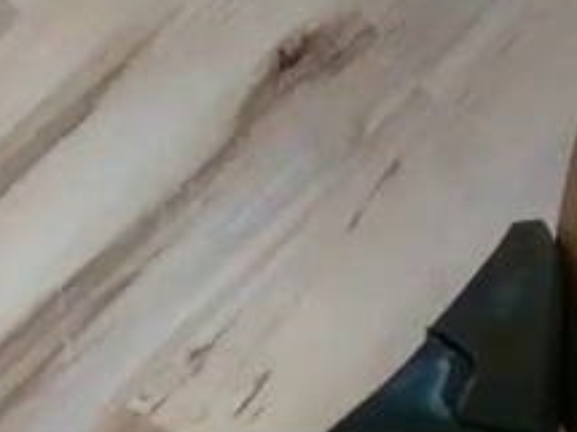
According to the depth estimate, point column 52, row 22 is two hundred millimetres from the camera.
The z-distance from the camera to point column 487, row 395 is sixty-three millimetres.
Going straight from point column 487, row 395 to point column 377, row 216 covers one hundred ninety millimetres.
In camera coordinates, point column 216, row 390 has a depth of two hundred fifty-seven millimetres.
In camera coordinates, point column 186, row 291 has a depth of two hundred forty millimetres.
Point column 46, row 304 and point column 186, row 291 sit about thirty-three millimetres from each other.
